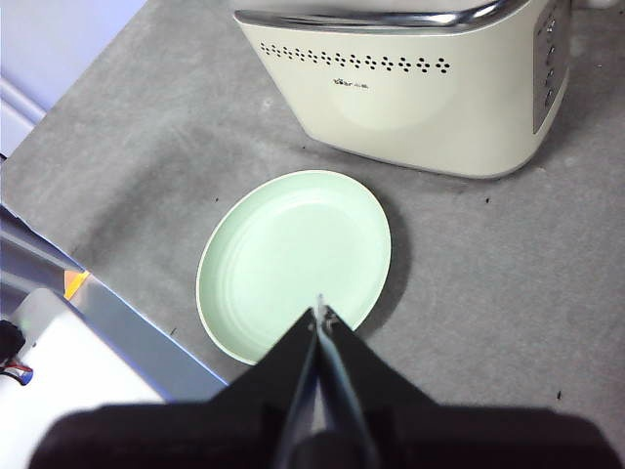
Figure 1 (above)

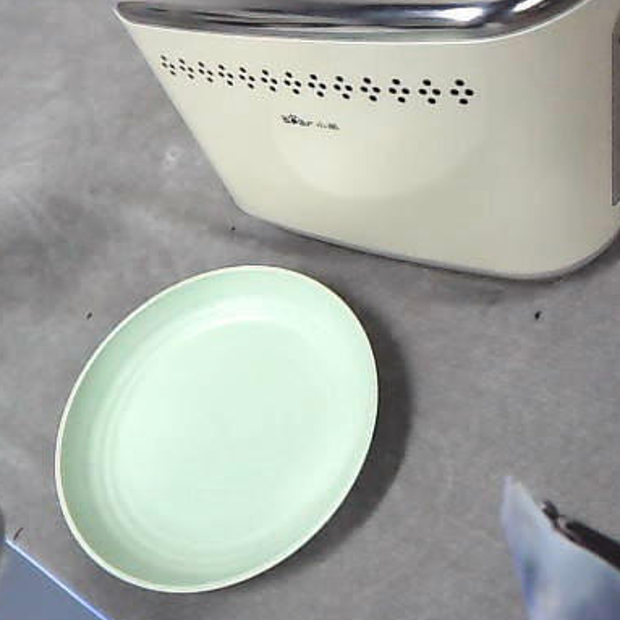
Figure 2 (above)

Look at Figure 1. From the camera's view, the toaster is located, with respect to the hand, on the right.
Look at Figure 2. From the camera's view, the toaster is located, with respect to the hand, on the right.
